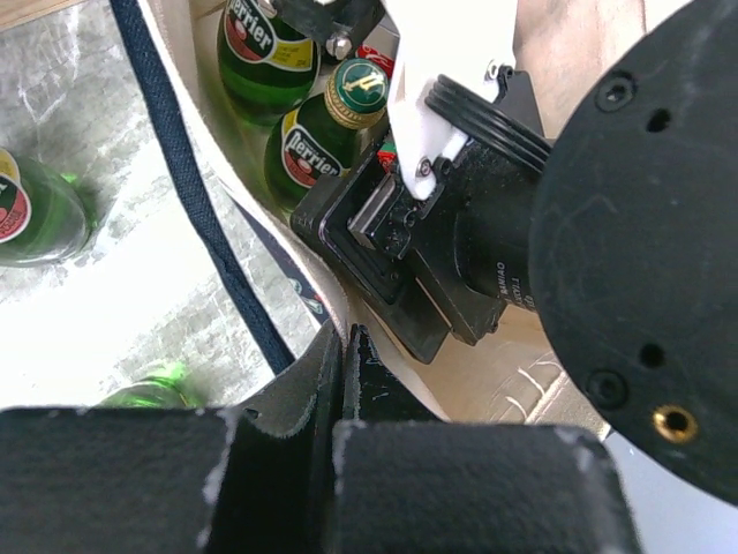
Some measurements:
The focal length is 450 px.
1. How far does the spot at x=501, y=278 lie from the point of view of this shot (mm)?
about 140mm
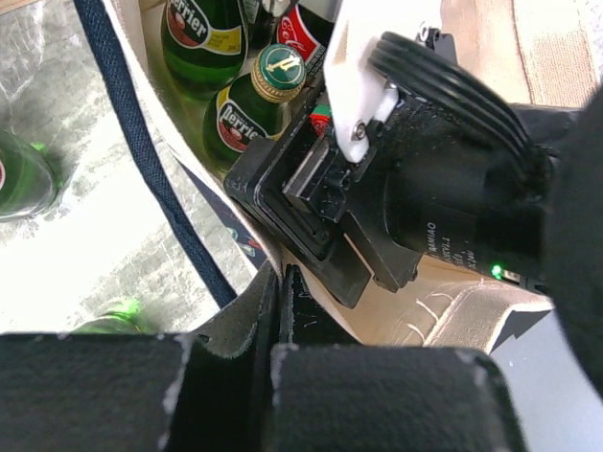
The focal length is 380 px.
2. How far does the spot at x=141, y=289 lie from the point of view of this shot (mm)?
about 345mm
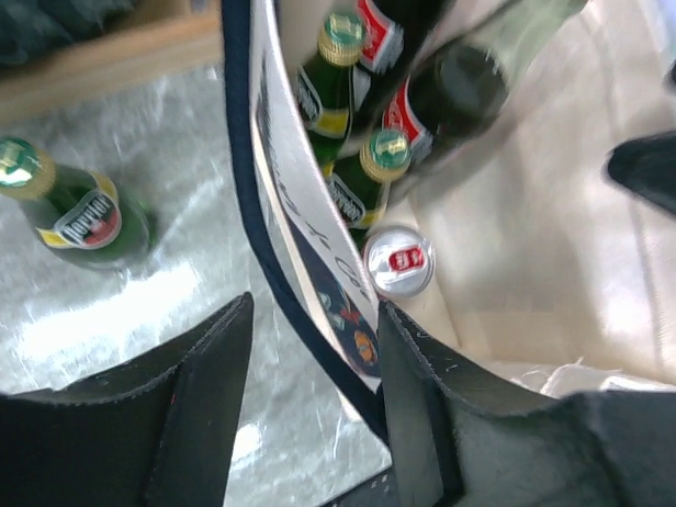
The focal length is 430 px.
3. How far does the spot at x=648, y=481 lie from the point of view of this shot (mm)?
about 30mm
